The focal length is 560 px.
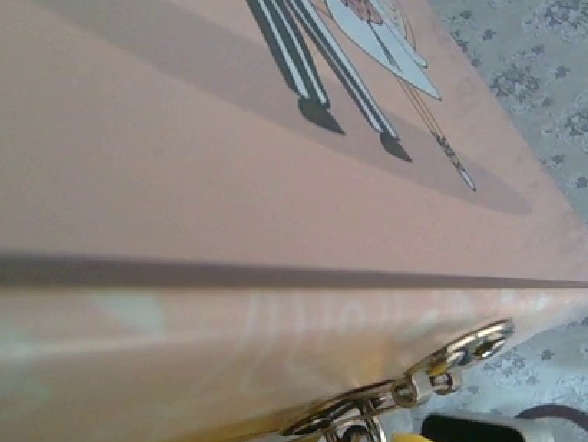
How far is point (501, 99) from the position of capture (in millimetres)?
594

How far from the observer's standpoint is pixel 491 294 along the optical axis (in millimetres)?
81

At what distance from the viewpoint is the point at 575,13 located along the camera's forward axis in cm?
56.3

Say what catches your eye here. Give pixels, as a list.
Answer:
- metal hasp (455, 360)

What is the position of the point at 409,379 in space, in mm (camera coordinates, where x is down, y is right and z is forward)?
(23, 17, 81)

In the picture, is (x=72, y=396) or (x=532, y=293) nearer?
(x=72, y=396)

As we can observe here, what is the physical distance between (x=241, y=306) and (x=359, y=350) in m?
0.021

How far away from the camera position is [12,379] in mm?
38

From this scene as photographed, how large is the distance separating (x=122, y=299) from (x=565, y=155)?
1.984ft

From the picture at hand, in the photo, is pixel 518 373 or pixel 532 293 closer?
pixel 532 293

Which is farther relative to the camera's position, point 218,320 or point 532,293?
point 532,293

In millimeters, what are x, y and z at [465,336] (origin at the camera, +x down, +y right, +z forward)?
(17, 25, 80)

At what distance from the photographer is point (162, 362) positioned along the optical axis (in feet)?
0.147

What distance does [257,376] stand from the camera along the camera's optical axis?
56 millimetres

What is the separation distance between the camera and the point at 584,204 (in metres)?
0.557

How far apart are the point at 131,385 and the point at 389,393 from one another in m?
0.046

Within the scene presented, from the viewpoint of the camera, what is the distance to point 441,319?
70mm

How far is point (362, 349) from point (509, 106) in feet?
1.927
